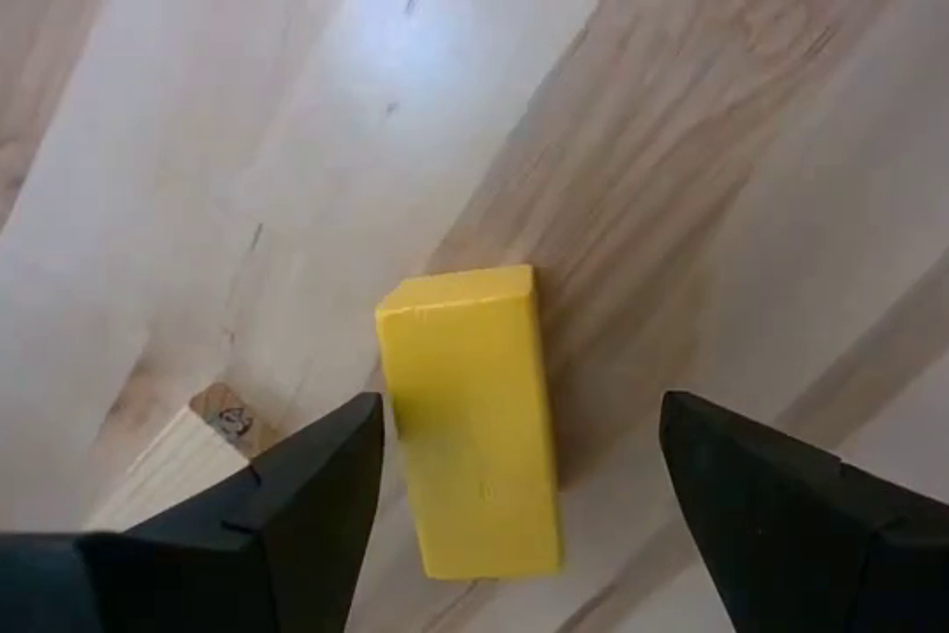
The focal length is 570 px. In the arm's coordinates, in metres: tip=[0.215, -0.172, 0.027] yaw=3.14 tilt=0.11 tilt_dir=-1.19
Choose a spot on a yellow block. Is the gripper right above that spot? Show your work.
Yellow block: at (473, 422)
Going straight down, the gripper lands at: (522, 420)
Error right in the picture ≈ -0.009 m
Error up in the picture ≈ 0.000 m
Picture right, in the arm's axes = (cos(yaw), sin(yaw)) = (cos(3.14), sin(3.14)) = (-1.000, 0.002)
Picture up, in the arm's axes = (-sin(yaw), cos(yaw)) = (-0.002, -1.000)
Move = error right · picture right + error up · picture up = -0.009 · (-1.000, 0.002) + 0.000 · (-0.002, -1.000) = (0.009, 0.000) m
Target = tip + move = (0.215, -0.172) + (0.009, 0.000) = (0.224, -0.172) m
Length of the move = √(0.009² + 0.000²) = 0.009 m
Lined up (within 0.02 m)? 0.009 < 0.02, so yes
